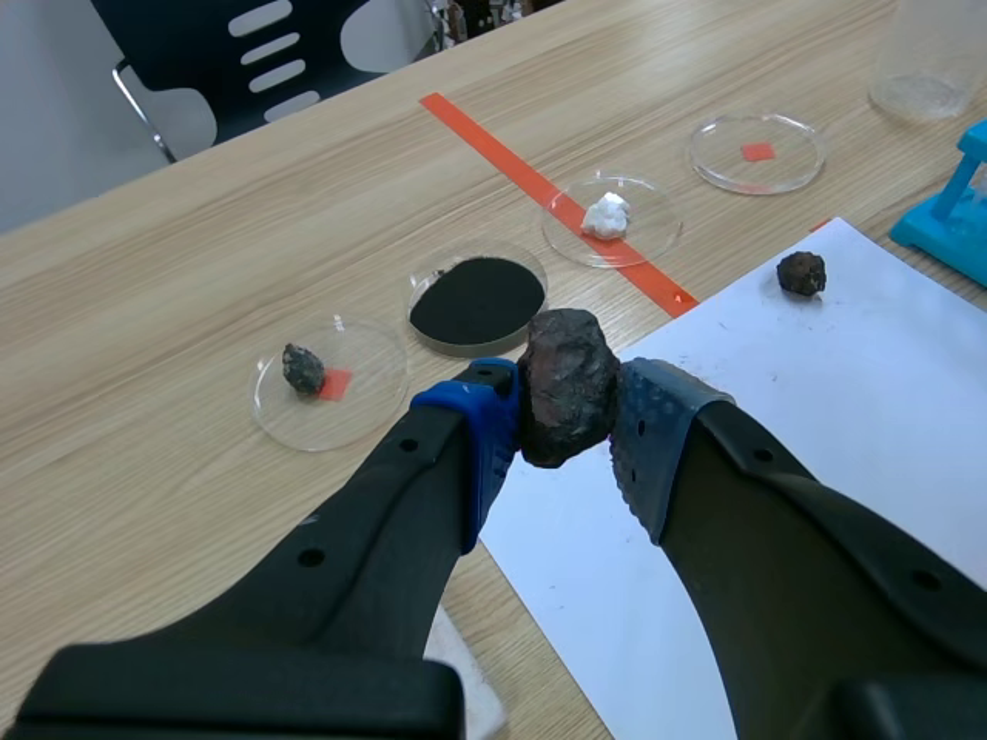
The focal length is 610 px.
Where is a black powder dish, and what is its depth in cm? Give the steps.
Location: (474, 304)
Opposite edges: (409, 314), (545, 295)
Apparent size = √((545 − 409)² + (314 − 295)²) = 137 px
Physical size ≈ 8.3 cm
Distance from the camera = focal length × physical size ÷ apparent size = 610 × 8.3 ÷ 137 = 37.0 cm
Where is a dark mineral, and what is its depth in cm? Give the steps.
Location: (804, 269)
Opposite edges: (801, 252), (801, 295)
Apparent size = 295 − 252 = 43 px
Physical size ≈ 2.4 cm
Distance from the camera = focal length × physical size ÷ apparent size = 610 × 2.4 ÷ 43 = 34.0 cm
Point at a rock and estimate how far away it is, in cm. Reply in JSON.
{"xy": [571, 370], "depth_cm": 13.7}
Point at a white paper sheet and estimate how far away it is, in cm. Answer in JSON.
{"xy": [865, 376], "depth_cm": 31.3}
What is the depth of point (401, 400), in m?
0.336
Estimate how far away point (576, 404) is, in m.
0.138
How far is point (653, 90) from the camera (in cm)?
49.5
